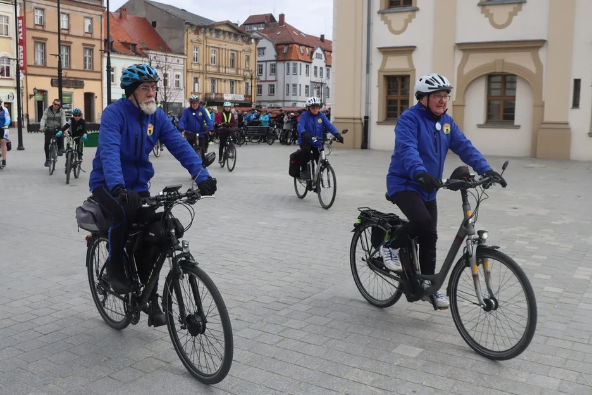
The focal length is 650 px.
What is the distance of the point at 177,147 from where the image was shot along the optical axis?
13.7 ft

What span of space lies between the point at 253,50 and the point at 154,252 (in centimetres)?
7703

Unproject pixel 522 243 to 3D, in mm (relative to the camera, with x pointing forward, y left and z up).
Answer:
(7748, -2679, -543)

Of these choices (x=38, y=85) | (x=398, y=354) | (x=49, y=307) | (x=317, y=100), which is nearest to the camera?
(x=398, y=354)

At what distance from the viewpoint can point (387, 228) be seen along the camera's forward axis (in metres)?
4.81

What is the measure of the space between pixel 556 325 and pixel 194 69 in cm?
6705

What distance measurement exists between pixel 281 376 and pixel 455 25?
66.2ft

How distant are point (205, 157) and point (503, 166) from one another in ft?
6.77

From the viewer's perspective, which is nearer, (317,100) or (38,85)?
(317,100)

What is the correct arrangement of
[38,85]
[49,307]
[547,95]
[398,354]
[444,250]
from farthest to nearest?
[38,85]
[547,95]
[444,250]
[49,307]
[398,354]

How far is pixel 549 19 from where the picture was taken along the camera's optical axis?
2029 centimetres

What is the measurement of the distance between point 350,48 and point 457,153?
67.0 ft

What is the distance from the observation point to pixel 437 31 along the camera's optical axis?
880 inches

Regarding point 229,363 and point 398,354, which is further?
point 398,354

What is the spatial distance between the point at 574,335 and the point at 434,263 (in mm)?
1067

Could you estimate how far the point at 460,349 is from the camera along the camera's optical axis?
426 cm

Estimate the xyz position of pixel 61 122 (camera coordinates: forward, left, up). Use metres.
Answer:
(15.69, 5.65, 1.80)

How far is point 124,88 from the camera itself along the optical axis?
405 centimetres

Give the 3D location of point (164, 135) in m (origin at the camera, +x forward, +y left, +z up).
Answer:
(4.22, 0.85, 0.40)

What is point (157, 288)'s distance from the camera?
13.6 feet

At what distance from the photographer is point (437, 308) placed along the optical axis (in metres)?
4.54

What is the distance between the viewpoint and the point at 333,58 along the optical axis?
24.9 metres

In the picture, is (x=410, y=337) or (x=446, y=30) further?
(x=446, y=30)
